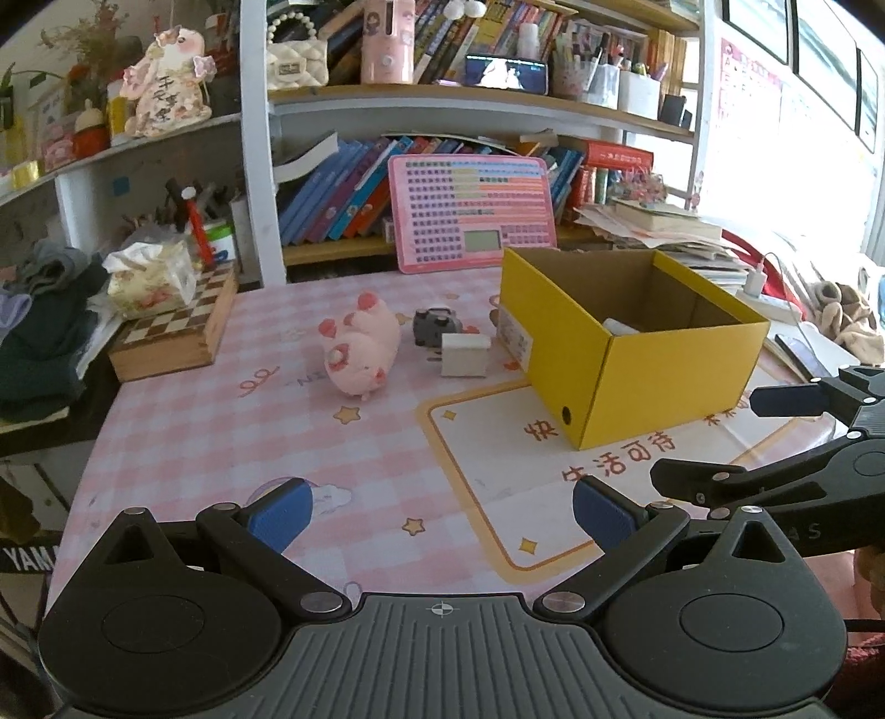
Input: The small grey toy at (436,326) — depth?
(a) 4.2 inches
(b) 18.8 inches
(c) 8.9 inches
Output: b
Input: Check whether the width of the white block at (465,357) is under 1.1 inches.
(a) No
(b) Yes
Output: a
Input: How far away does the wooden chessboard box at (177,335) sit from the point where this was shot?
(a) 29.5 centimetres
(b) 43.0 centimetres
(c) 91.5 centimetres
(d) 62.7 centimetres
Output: b
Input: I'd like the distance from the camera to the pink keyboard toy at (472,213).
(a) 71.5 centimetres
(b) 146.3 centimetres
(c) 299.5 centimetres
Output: a
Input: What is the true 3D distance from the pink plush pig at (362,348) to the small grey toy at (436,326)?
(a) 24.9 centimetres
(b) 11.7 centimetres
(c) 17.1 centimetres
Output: b
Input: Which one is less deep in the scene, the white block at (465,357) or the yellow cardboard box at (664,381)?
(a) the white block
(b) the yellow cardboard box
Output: b
